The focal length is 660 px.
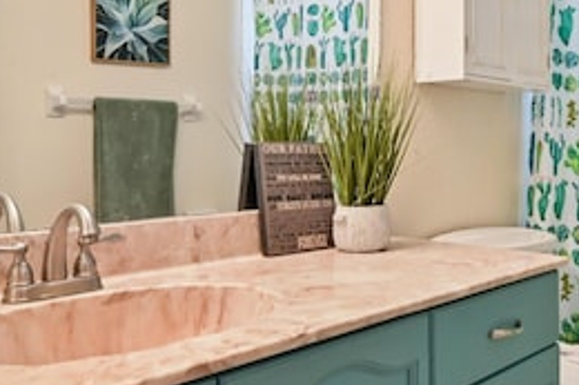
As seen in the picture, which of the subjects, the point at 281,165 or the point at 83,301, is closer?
the point at 83,301

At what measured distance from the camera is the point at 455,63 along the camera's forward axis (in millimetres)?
1783

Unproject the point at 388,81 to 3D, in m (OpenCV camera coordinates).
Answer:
(0.28, -0.31, 1.80)

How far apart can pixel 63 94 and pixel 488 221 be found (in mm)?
1427

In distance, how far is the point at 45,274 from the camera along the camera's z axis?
1.26 meters

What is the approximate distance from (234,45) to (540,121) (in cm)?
122

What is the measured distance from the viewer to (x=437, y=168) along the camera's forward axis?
78.3 inches

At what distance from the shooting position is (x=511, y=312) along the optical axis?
4.29 ft

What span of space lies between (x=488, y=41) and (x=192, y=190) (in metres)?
0.96

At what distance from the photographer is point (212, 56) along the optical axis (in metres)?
1.48

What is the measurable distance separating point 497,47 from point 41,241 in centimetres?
130

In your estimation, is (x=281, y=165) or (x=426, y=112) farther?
(x=426, y=112)

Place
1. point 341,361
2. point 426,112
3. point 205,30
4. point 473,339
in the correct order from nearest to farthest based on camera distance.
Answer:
point 341,361 < point 473,339 < point 205,30 < point 426,112

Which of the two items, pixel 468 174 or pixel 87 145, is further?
pixel 468 174

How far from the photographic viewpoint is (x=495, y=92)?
216 centimetres

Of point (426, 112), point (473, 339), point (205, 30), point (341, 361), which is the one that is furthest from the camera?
point (426, 112)

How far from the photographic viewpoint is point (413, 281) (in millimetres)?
1245

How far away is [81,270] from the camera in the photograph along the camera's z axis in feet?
4.12

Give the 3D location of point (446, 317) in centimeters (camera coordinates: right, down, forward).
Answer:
(28, 22, 117)

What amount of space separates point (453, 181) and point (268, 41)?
81 cm

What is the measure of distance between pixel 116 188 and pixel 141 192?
53 mm

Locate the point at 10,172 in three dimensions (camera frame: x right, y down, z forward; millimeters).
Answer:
(-466, -42, 1260)

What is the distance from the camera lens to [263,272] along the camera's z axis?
54.6 inches
